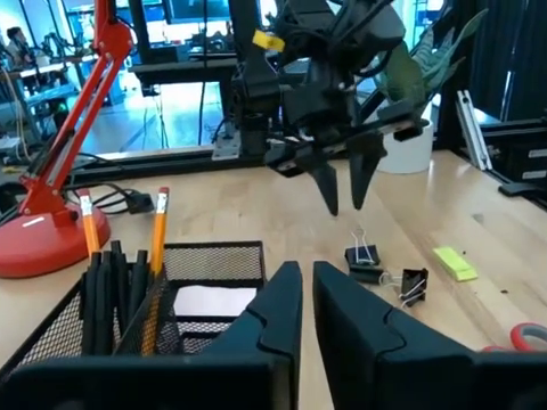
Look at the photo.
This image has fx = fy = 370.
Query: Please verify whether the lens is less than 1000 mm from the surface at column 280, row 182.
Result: Yes.
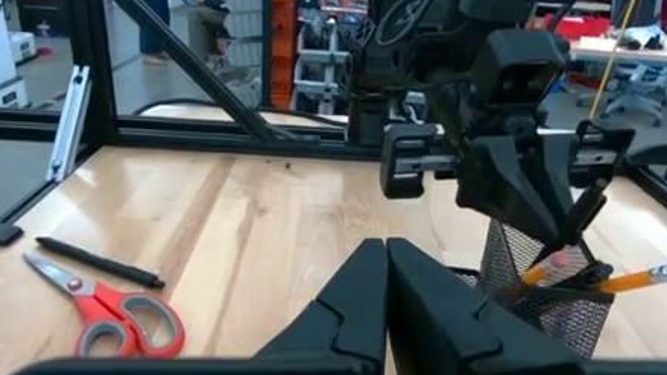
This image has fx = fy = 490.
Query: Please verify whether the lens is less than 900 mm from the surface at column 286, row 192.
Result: Yes.
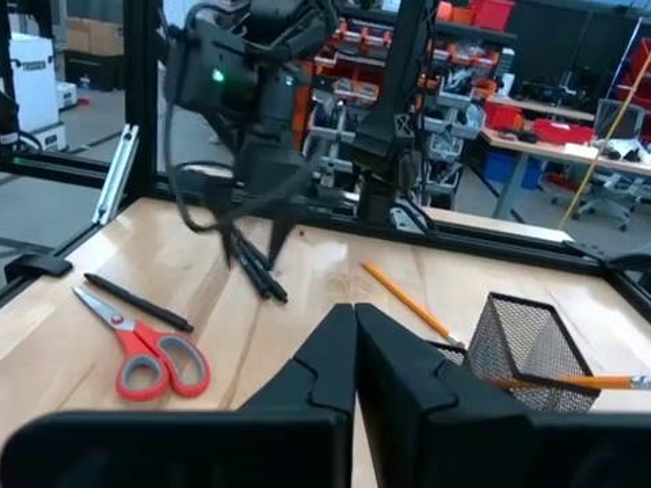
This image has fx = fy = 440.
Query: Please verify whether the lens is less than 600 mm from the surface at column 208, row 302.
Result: Yes.
